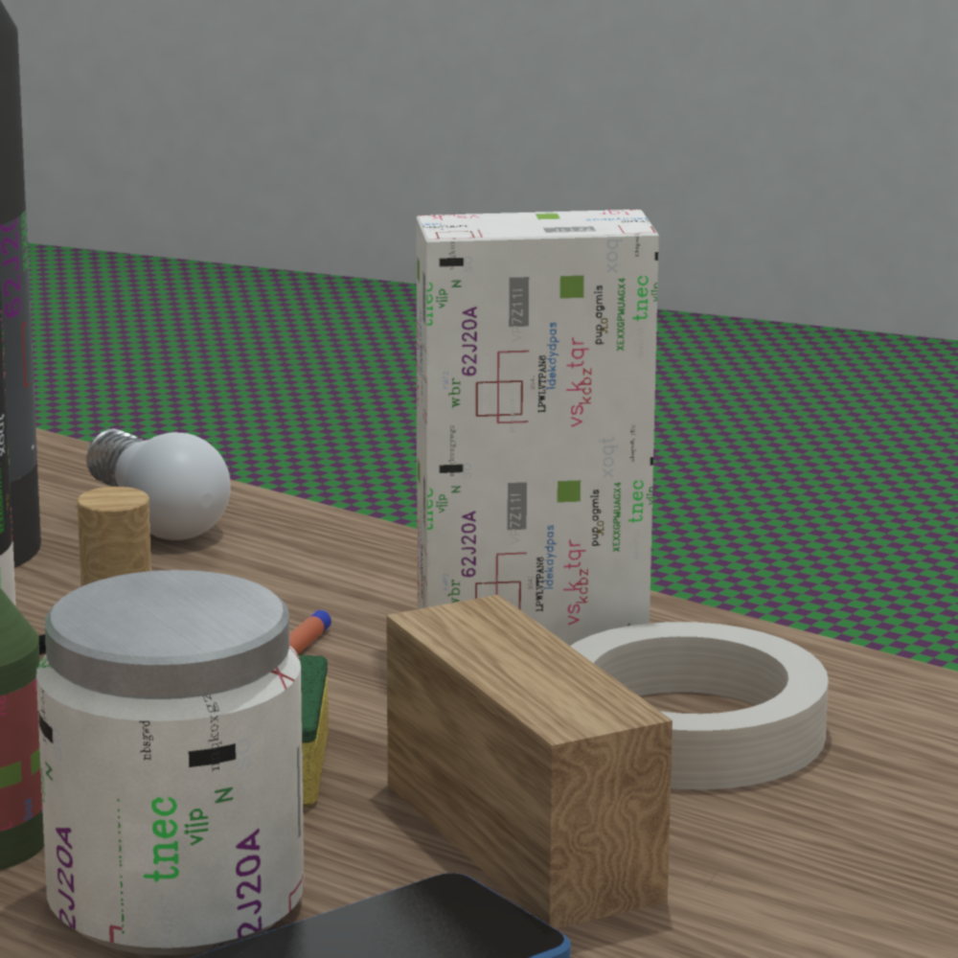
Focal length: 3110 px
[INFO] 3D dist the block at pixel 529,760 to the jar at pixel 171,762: 123 millimeters
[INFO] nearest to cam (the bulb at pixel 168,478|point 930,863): Point 930,863
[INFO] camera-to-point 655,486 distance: 3424 millimeters
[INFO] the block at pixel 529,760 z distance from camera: 1042 millimeters
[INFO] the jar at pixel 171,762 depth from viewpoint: 1000 millimeters
